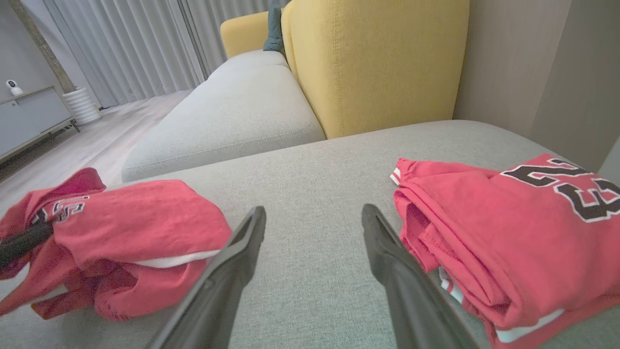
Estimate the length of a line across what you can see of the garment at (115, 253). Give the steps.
Physical size ≈ 10.7 cm
Edge pixels: (115, 319), (116, 189)
Apparent size = √((116 − 115)² + (319 − 189)²) = 130 px
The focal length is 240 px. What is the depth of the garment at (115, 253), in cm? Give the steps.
Depth = focal length × physical size ÷ apparent size = 240 × 10.7 ÷ 130 = 19.8 cm
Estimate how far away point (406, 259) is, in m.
0.076
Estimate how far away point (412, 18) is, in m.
0.441
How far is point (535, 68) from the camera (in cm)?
39.0
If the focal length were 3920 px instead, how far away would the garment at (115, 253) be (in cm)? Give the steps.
Depth = focal length × physical size ÷ apparent size = 3920 × 10.7 ÷ 130 = 322.6 cm
